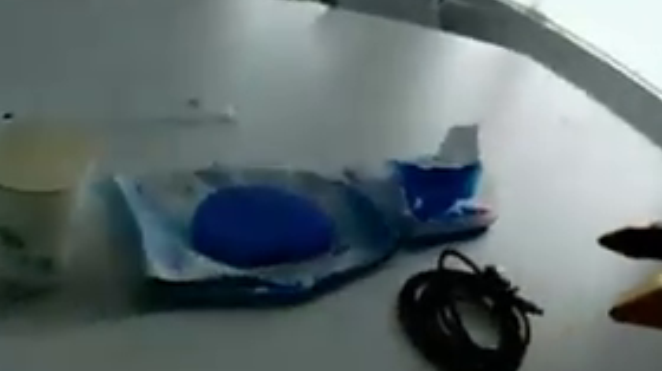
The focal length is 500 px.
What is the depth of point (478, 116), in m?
0.685
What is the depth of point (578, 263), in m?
0.446
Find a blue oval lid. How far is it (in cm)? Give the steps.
Pixel: (258, 230)
Edges: (189, 229), (331, 221)
Size in the image = sqrt((331 - 189)^2 + (229 - 221)^2) = 142 px
Physical size: about 10.6 cm
Distance from the camera = focal length * physical size / size in the image = 500 * 10.6 / 142 = 37.3 cm
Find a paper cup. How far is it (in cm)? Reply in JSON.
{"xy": [29, 192], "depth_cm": 24.0}
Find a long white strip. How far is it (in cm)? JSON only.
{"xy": [95, 112], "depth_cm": 44.9}
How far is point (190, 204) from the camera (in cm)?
37.4
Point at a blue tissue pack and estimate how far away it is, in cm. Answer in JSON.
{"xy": [440, 183], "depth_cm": 44.9}
